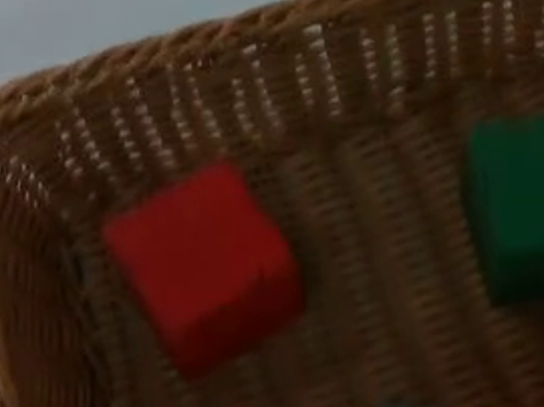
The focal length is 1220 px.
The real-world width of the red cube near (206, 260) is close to 0.05 m.
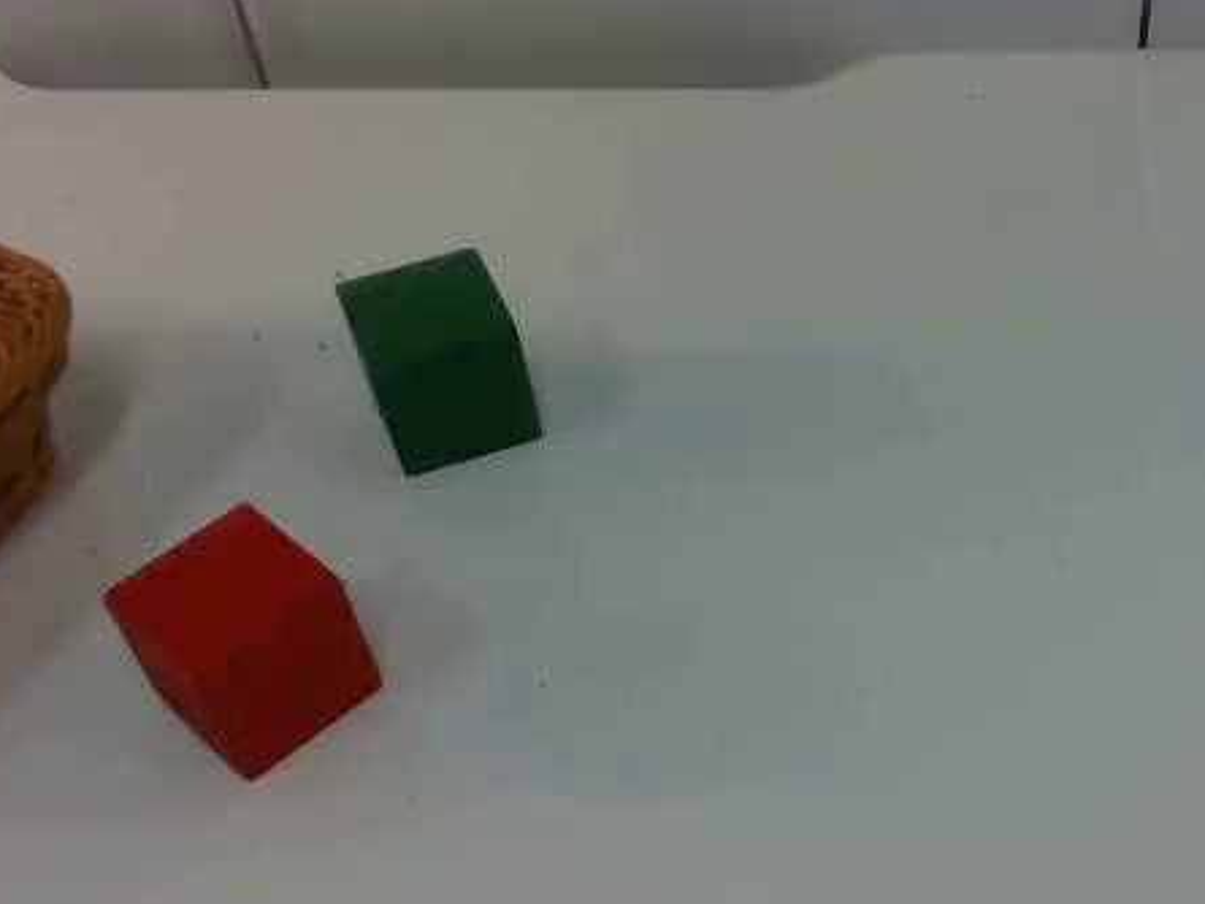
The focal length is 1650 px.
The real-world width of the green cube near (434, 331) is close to 0.05 m.
